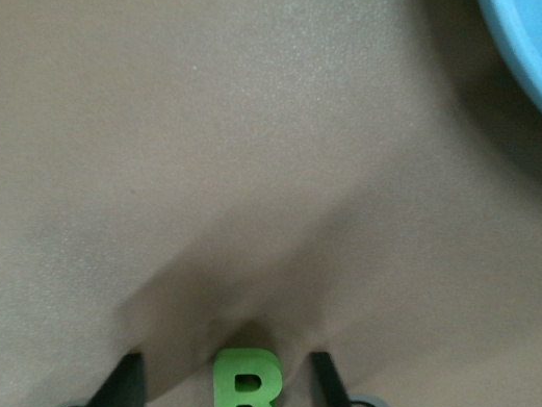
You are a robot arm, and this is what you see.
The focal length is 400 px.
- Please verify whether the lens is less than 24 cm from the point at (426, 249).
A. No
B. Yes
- B.
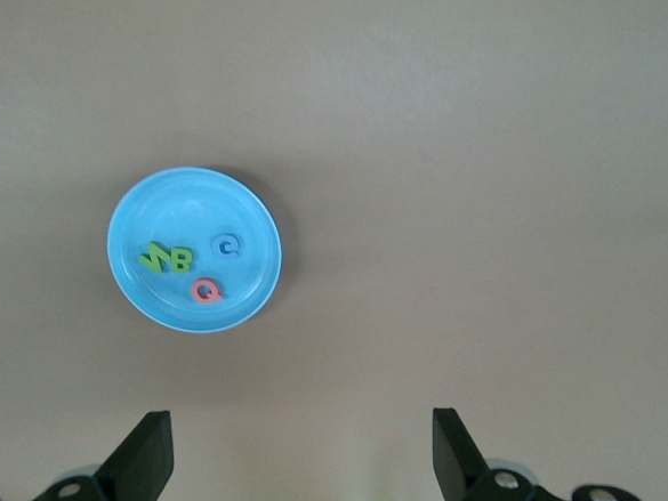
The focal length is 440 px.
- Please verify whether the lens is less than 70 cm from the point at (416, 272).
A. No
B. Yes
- B.
